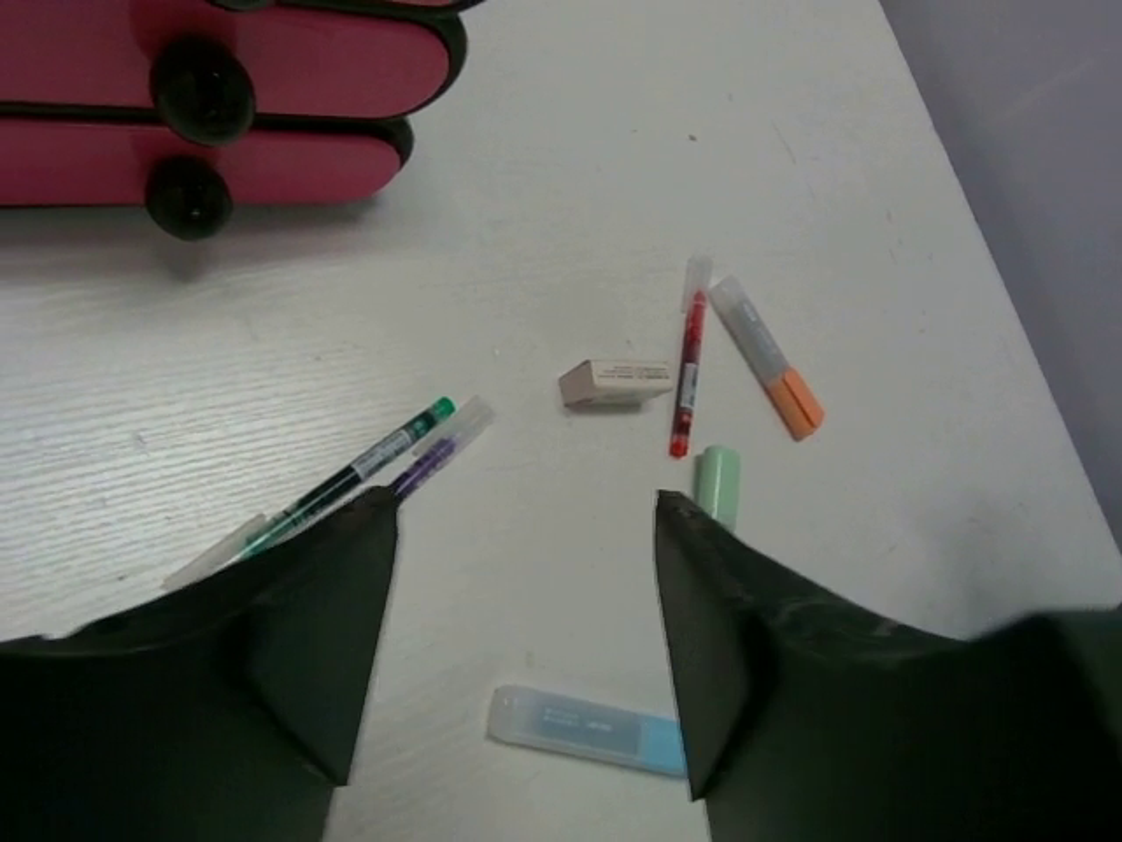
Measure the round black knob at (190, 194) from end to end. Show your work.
True span ≈ 3.0 cm
Opposite edges: (159, 226), (215, 170)
Apparent span = sqrt((215 - 159)^2 + (226 - 170)^2) = 79 px
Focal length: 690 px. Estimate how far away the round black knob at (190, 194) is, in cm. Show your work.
Distance = focal length * true span / apparent span = 690 * 3.0 / 79 = 26.2 cm
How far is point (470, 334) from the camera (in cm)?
35.4
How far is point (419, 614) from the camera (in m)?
0.302
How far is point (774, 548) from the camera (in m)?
0.425
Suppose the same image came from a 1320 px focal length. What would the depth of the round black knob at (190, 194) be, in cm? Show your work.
Distance = focal length * true span / apparent span = 1320 * 3.0 / 79 = 50.1 cm
